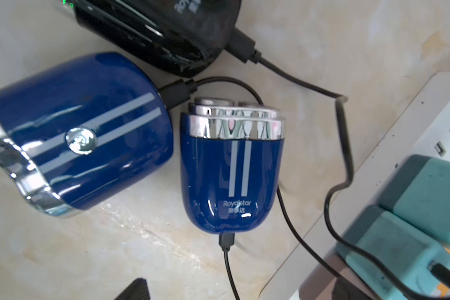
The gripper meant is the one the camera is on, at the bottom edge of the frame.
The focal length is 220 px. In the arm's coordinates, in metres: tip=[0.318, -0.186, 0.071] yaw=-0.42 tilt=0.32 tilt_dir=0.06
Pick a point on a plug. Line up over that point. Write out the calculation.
Plug: pixel (226, 241)
Where the gripper would land: (223, 236)
Error right in the image: about 0.002 m
Error up in the image: about -0.004 m
Image right, in the arm's axes = (cos(yaw), sin(yaw)) = (cos(-0.42), sin(-0.42)) = (0.913, -0.408)
Image up, in the arm's axes = (-sin(yaw), cos(yaw)) = (0.408, 0.913)
Move = error right * image right + error up * image up = 0.002 * (0.913, -0.408) + (-0.004) * (0.408, 0.913) = (0.000, -0.004) m
New position = tip + move = (0.318, -0.186) + (0.000, -0.004) = (0.318, -0.190) m
Length of the move = sqrt(0.000^2 + (-0.004)^2) = 0.004 m
Lined up before moving (within 0.02 m)? 0.004 < 0.02, so yes
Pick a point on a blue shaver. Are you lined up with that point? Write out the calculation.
Blue shaver: pixel (230, 180)
Where the gripper would land: (223, 236)
Error right in the image: about 0.002 m
Error up in the image: about 0.039 m
Image right, in the arm's axes = (cos(yaw), sin(yaw)) = (cos(-0.42), sin(-0.42)) = (0.913, -0.408)
Image up, in the arm's axes = (-sin(yaw), cos(yaw)) = (0.408, 0.913)
Move = error right * image right + error up * image up = 0.002 * (0.913, -0.408) + 0.039 * (0.408, 0.913) = (0.018, 0.035) m
New position = tip + move = (0.318, -0.186) + (0.018, 0.035) = (0.336, -0.151) m
Length of the move = sqrt(0.018^2 + 0.035^2) = 0.039 m
Lined up (within 0.02 m)? 0.039 >= 0.02, so no
